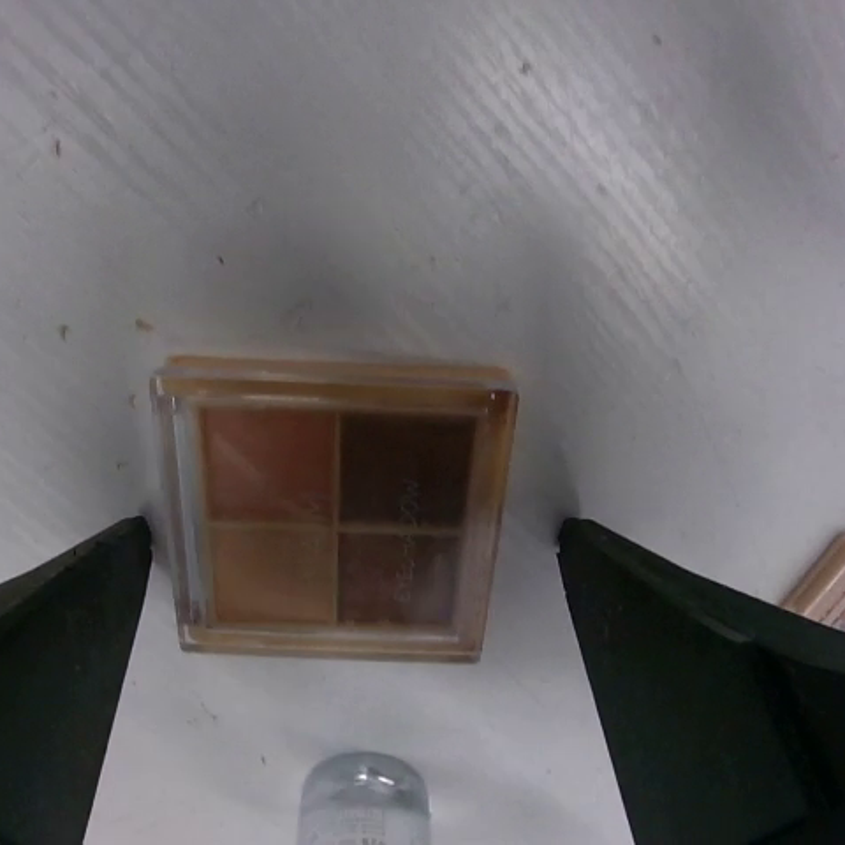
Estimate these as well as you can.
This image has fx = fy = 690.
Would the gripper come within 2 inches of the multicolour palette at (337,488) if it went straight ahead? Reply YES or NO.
YES
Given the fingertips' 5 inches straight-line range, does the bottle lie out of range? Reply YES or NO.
NO
